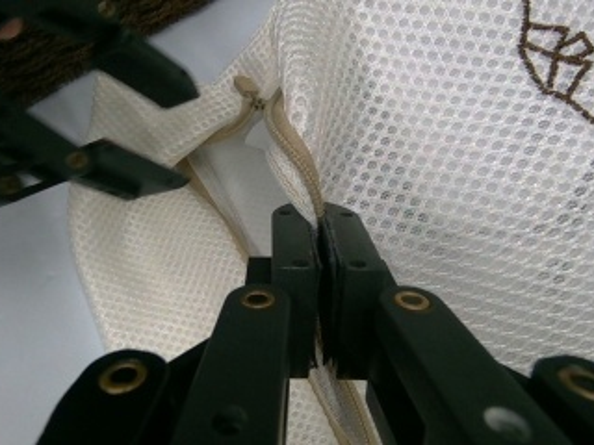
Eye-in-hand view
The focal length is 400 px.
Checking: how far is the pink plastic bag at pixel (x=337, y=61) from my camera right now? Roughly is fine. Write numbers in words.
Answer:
not visible
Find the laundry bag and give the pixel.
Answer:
(x=459, y=186)
